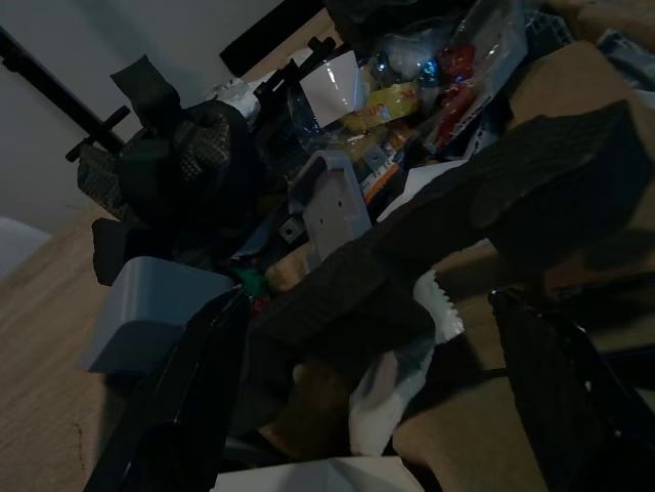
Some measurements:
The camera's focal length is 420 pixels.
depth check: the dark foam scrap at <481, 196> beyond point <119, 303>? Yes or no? no
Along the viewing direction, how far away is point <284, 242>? The camera is 20.5 centimetres from point <284, 242>.
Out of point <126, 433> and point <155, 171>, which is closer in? Point <126, 433>.
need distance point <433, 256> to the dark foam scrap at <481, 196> About 2.8 centimetres apart.
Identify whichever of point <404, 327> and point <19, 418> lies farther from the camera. point <19, 418>
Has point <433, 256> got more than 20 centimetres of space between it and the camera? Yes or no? no
